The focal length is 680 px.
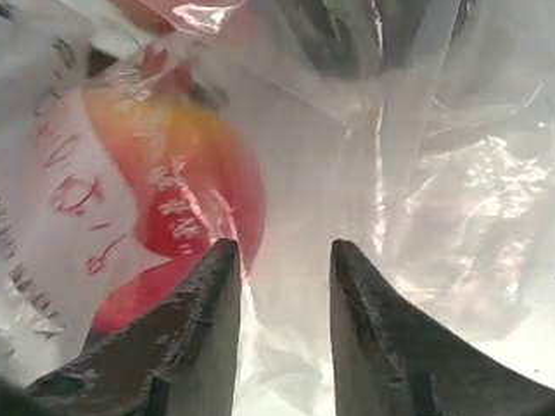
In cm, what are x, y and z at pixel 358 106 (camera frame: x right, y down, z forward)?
(2.6, -3.3, 21.9)

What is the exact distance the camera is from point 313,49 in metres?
0.216

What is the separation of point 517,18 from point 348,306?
0.424ft

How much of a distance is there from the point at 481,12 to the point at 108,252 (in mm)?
131

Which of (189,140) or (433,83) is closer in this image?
(189,140)

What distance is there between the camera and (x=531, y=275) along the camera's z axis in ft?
0.672

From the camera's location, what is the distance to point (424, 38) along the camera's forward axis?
0.209 meters

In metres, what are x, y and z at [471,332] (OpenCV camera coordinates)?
(0.062, 0.040, 0.217)

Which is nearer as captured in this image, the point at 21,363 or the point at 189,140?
the point at 21,363

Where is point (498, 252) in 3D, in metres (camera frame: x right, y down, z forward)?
(0.069, 0.014, 0.209)

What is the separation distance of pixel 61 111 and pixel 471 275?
13.3 centimetres

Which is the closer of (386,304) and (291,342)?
(386,304)

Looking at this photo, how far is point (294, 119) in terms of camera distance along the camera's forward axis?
21.9 centimetres

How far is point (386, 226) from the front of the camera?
0.223m

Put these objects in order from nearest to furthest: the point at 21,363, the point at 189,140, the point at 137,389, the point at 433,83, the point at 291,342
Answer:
the point at 137,389, the point at 21,363, the point at 189,140, the point at 433,83, the point at 291,342

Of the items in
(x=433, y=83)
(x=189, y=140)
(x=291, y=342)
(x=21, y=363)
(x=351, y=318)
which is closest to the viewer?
(x=351, y=318)

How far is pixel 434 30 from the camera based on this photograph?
0.681 feet

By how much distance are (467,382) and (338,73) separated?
0.155 m

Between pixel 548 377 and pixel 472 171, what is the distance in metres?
0.067

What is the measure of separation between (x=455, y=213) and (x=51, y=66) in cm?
12.9

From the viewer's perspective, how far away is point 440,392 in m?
0.070

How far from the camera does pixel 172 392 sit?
7.1 centimetres

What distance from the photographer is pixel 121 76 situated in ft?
0.617
